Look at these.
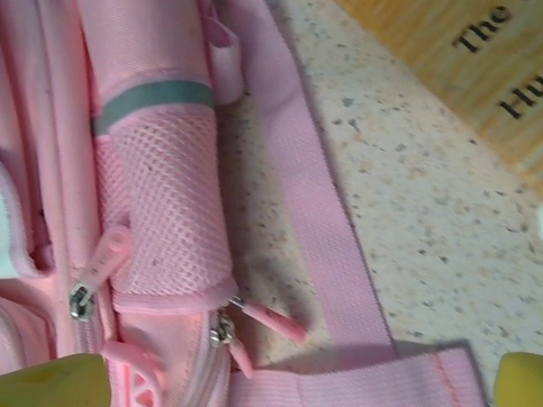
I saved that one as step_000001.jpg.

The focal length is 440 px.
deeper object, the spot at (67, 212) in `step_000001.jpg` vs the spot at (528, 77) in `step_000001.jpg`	the spot at (67, 212) in `step_000001.jpg`
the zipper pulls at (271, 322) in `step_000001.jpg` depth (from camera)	18.2 cm
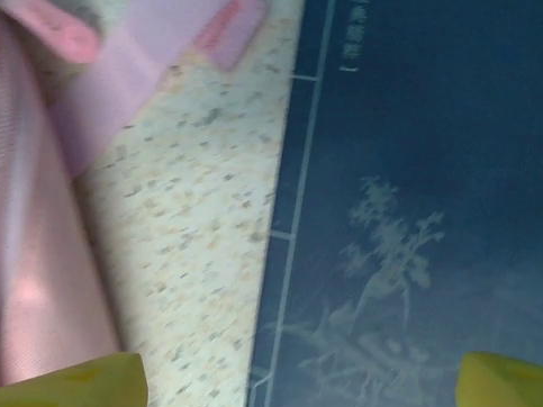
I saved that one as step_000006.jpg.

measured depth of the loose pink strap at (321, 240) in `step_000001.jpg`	18.2 cm
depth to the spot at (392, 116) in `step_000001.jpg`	16.9 cm
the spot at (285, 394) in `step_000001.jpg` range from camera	19.7 cm
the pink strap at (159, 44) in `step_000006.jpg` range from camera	15.5 cm
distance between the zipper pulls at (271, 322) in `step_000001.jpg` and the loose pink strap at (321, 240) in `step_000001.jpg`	4.0 cm
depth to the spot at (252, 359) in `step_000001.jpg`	20.5 cm
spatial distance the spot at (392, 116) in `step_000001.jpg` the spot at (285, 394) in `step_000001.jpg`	13.0 cm
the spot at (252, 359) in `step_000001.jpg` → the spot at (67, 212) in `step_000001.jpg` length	10.5 cm
